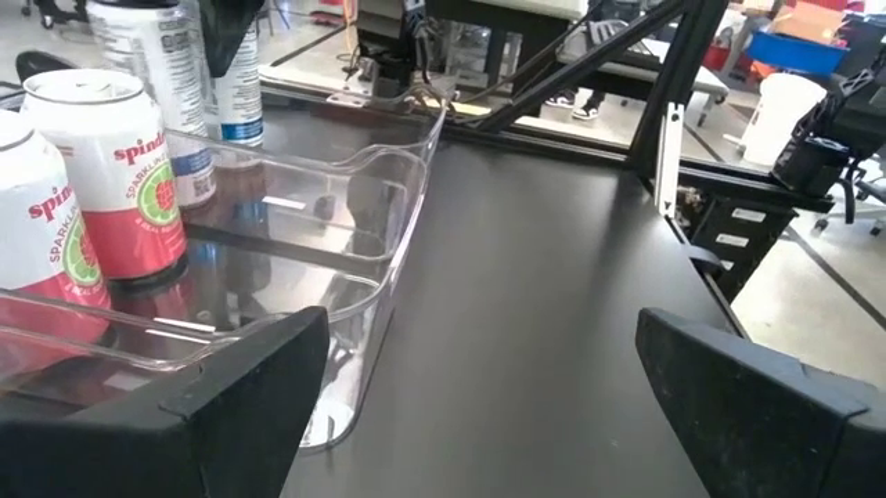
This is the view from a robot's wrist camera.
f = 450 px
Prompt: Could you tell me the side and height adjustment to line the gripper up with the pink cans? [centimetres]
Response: Left: 20.7 centimetres and up: 0.6 centimetres.

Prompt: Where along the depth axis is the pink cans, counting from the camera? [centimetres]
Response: 26.5 centimetres.

